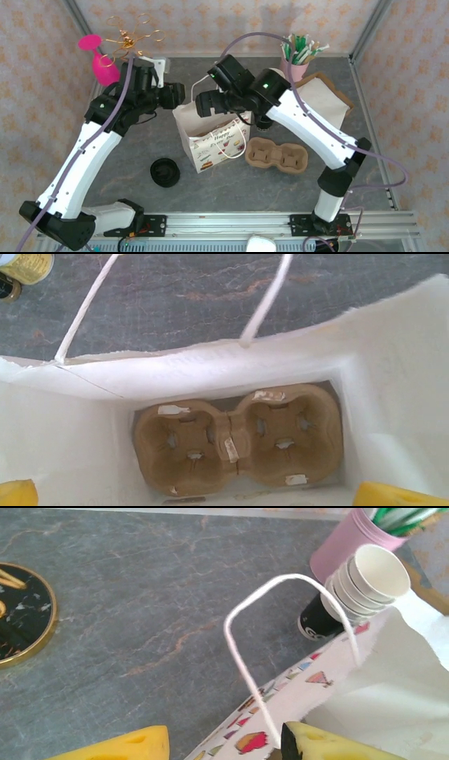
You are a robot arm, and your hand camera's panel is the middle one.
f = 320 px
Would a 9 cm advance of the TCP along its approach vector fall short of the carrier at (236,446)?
yes
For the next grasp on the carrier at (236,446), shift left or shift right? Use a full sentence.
To reach the carrier at (236,446), the hand has to go right.
